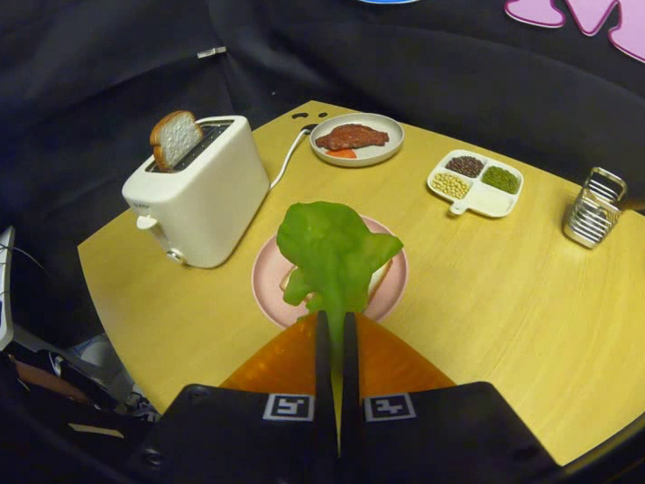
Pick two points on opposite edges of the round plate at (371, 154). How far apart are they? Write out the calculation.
Actual size ≈ 20.4 cm
Edges: (309, 139), (402, 139)
Apparent size = 402 - 309 = 93 px
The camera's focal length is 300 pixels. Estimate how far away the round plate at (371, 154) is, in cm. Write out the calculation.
Depth = focal length × actual size / apparent size = 300 × 20.4 / 93 = 65.8 cm
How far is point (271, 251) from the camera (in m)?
0.403
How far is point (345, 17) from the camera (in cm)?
60.0
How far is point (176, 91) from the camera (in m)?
0.826
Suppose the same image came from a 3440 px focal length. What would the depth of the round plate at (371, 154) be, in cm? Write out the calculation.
Depth = focal length × actual size / apparent size = 3440 × 20.4 / 93 = 754.6 cm
